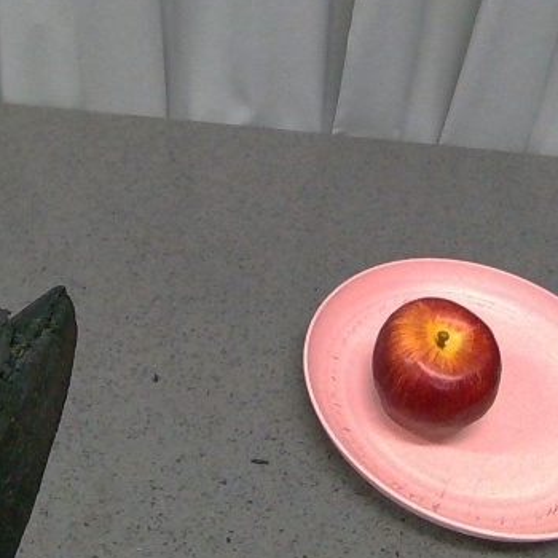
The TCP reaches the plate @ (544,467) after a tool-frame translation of 157 millimetres right, 277 millimetres down and 176 millimetres forward.
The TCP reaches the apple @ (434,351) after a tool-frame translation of 85 millimetres right, 205 millimetres down and 204 millimetres forward.
